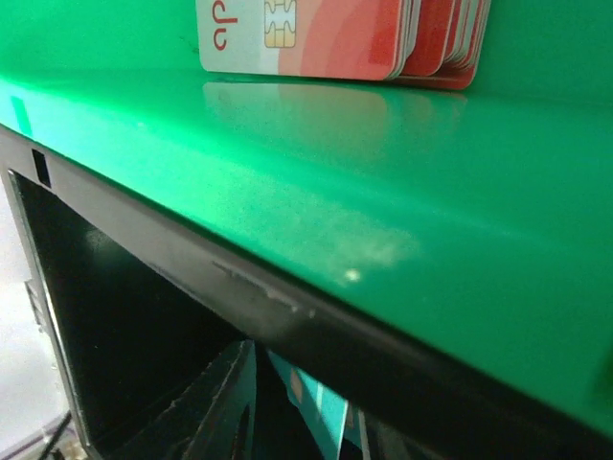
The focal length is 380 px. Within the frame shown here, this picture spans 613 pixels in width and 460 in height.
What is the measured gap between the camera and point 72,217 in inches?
3.95

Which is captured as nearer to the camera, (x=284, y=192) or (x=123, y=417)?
(x=284, y=192)

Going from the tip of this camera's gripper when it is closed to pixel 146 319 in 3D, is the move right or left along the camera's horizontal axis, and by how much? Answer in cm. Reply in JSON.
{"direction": "left", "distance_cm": 5.5}

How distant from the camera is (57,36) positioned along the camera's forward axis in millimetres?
84

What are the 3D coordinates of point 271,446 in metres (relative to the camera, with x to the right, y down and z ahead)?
(-0.012, 0.079, 0.134)

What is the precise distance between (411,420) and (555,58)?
81mm

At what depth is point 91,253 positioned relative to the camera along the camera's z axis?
0.11 m

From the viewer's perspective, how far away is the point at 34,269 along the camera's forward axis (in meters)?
0.10

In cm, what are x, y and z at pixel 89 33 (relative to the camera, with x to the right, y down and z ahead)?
(-5.0, -4.5, 8.7)

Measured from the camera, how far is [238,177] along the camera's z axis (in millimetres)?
31

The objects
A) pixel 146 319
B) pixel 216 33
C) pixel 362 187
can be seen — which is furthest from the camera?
pixel 146 319

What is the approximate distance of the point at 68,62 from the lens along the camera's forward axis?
87 millimetres

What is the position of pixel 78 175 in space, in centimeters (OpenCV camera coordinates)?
(-3.6, -0.8, 6.0)

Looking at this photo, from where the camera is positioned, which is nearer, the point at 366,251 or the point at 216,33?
the point at 366,251

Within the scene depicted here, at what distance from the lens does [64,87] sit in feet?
0.20

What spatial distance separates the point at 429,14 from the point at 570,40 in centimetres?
3.1

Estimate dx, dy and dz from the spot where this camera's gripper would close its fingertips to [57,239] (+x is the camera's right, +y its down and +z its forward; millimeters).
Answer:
(-66, -31, 4)

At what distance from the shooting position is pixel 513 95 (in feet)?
0.27

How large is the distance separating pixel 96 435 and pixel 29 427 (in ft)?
2.20

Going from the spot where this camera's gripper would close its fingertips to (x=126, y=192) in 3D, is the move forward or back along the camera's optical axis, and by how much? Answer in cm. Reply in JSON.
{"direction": "back", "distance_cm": 4.5}

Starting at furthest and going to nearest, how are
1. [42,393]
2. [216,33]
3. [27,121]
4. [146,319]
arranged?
[42,393] > [146,319] > [216,33] > [27,121]

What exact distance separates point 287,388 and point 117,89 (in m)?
0.13

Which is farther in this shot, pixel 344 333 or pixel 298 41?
pixel 298 41

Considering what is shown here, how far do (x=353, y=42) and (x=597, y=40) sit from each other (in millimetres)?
48

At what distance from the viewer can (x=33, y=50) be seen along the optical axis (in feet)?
0.27

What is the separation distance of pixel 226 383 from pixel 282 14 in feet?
0.24

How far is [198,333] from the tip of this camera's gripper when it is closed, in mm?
68
